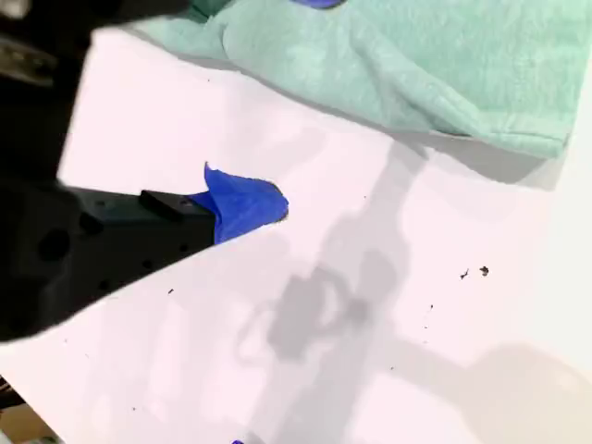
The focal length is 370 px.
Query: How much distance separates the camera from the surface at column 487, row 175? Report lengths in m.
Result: 0.148 metres
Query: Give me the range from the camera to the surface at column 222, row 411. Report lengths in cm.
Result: 21.0 centimetres
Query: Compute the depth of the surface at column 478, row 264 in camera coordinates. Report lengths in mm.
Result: 148 millimetres
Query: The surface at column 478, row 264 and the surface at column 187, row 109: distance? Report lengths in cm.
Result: 18.1 centimetres
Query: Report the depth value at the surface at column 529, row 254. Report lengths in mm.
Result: 141 millimetres
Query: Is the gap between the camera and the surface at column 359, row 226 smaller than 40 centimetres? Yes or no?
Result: yes
